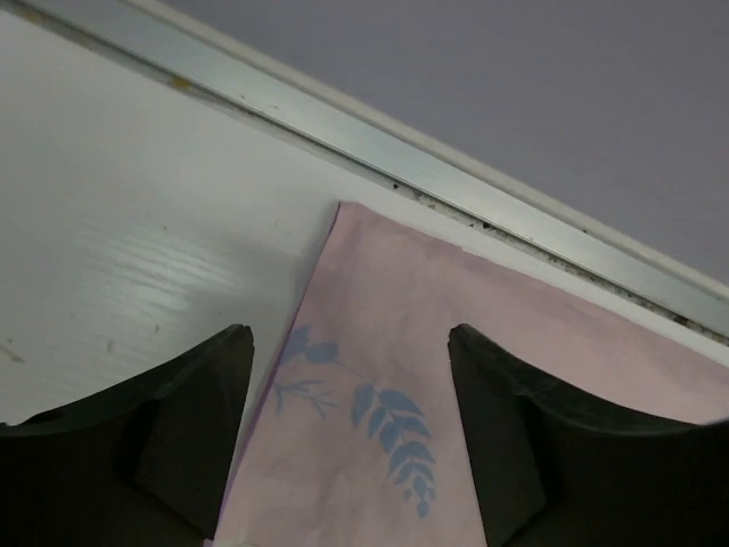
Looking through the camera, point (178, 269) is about 7.8 in away.
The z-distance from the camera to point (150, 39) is 7.8 in.
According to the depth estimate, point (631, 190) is 9.7 in from the camera.
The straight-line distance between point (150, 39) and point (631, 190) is 10.1 in.
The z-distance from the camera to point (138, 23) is 7.8 in.
